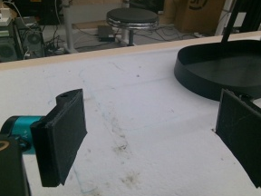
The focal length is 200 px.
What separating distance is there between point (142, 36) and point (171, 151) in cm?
236.0

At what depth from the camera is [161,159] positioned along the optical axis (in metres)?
0.208

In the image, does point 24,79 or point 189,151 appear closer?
point 189,151

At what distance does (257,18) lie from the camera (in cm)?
132.0

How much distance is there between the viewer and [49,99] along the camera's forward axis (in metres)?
0.280

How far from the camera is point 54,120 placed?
7.3 cm

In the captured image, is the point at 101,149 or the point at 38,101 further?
the point at 38,101

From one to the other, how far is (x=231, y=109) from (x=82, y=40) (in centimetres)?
228.4

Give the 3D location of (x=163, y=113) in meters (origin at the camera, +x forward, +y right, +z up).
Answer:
(0.268, 0.045, -0.022)

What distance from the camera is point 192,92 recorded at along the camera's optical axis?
31.3 centimetres

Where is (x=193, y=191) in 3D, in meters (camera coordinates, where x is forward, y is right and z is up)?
(0.181, 0.059, -0.087)

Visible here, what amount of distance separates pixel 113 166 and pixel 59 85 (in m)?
0.170

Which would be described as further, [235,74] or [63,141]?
[235,74]

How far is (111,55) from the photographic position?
15.97 inches

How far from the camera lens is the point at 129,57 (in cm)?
40.7

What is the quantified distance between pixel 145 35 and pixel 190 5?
69.6cm

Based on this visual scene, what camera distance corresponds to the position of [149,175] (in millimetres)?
192

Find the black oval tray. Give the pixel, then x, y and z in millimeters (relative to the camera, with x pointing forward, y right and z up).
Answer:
[246, 68], at (397, 237, 60)
